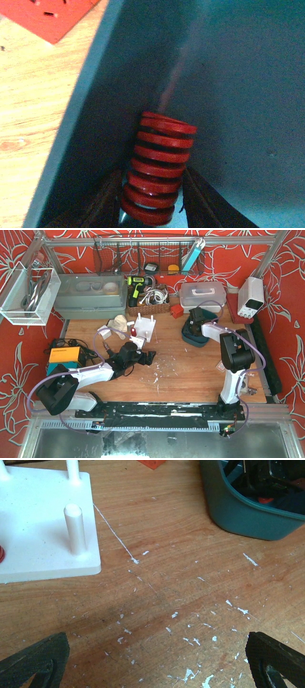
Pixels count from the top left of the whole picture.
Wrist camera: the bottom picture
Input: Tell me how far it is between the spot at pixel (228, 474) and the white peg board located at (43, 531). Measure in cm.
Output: 26.5 cm
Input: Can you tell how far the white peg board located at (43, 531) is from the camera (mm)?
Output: 196 mm
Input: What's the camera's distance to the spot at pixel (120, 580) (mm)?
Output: 206 mm
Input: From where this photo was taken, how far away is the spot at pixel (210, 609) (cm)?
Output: 21.5 cm
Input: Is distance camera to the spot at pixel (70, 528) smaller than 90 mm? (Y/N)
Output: N
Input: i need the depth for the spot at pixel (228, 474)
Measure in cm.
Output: 27.7 cm
